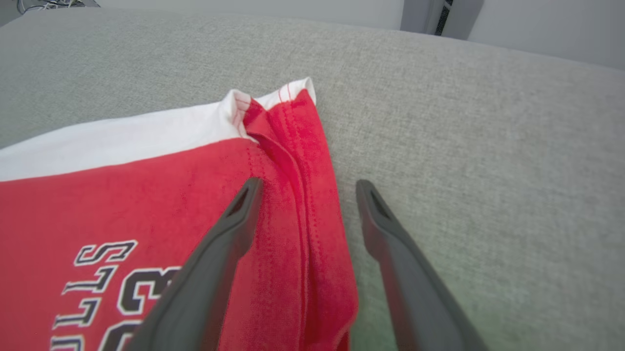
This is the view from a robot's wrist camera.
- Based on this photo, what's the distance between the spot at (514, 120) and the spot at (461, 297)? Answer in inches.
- 3.6in
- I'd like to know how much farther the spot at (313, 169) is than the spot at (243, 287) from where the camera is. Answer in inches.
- 0.9in
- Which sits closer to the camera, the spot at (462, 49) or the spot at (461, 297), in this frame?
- the spot at (461, 297)
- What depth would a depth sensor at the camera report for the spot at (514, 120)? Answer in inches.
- 4.6in
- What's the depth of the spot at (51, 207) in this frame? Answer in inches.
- 4.5in
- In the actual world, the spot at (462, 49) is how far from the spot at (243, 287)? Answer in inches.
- 7.0in
